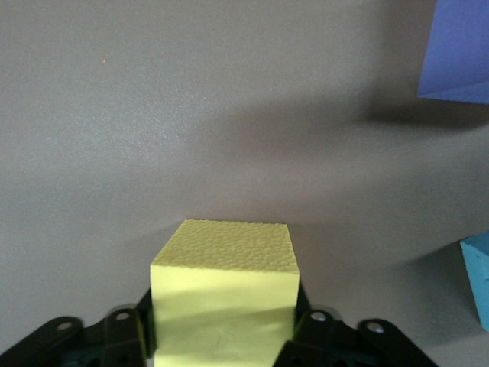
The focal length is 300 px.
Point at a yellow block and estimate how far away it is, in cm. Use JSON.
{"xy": [225, 277], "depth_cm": 11.9}
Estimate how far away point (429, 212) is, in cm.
16.9
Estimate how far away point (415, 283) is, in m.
0.177
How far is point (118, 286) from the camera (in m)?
0.185
